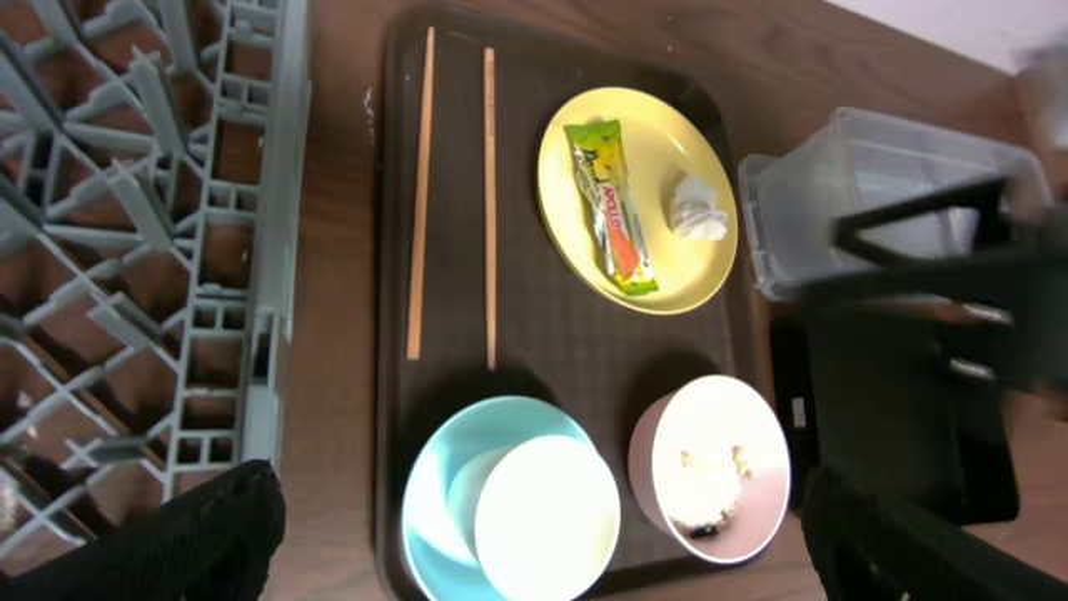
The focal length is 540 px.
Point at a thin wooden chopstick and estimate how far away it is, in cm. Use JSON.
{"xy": [428, 69], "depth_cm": 38.0}
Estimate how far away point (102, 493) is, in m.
0.254
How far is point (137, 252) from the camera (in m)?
0.274
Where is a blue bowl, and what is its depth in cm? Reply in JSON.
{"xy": [506, 419], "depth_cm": 30.3}
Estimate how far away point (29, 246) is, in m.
0.261
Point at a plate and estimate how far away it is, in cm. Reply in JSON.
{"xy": [670, 152], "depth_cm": 46.0}
